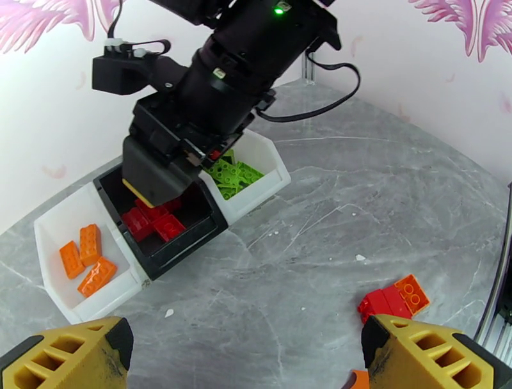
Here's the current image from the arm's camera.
In image coordinates, the gripper lies on the following side of the red block at pixel (139, 227): right.
Horizontal direction the small orange brick at pixel (89, 234) must be moved in the image to align with the gripper: right.
